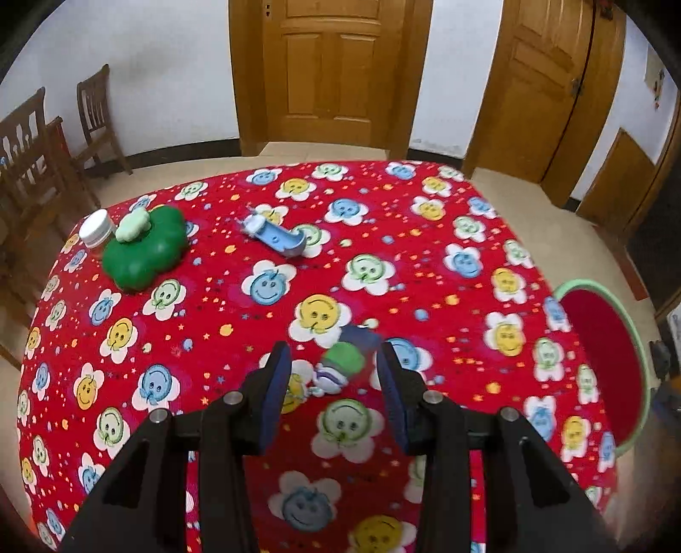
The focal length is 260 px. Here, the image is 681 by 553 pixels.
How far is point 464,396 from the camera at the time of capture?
0.137 m

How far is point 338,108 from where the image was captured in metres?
1.320

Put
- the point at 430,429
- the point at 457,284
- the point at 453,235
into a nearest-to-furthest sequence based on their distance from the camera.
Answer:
the point at 430,429, the point at 457,284, the point at 453,235

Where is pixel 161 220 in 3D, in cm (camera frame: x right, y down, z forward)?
(-15.8, -5.5, 19.2)

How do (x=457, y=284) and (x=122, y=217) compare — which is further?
(x=122, y=217)

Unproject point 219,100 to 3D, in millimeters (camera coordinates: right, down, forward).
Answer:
(-663, -1018, 1105)

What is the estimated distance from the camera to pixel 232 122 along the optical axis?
1232mm

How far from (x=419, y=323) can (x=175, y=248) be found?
0.197 m

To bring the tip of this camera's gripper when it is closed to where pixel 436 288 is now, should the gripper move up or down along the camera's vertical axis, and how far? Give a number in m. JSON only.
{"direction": "up", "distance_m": 0.029}

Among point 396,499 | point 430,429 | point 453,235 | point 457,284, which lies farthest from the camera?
point 453,235

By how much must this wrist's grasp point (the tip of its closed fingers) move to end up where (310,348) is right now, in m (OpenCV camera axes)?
(-0.016, 0.006, 0.025)

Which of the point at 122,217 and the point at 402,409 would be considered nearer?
the point at 402,409

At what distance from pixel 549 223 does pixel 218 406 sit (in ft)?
6.143

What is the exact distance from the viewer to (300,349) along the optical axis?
154 mm

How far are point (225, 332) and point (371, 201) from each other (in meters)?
0.179

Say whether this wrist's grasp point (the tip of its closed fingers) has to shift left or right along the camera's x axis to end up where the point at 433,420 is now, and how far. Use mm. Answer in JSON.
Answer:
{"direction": "right", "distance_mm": 30}

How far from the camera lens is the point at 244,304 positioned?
171 mm

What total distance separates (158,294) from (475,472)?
25.4 cm

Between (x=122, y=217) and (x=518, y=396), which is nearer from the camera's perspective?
(x=518, y=396)

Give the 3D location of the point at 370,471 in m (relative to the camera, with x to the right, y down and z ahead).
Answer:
(0.017, 0.100, 0.110)

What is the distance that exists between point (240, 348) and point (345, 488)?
0.103 metres

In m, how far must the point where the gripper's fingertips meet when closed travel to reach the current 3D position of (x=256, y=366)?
0.053

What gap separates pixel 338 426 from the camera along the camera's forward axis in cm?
12.6

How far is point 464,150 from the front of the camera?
49.53 inches

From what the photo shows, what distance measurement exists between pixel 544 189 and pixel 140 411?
93.51 inches

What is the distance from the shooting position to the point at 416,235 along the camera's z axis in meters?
0.223

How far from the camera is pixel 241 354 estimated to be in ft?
0.491
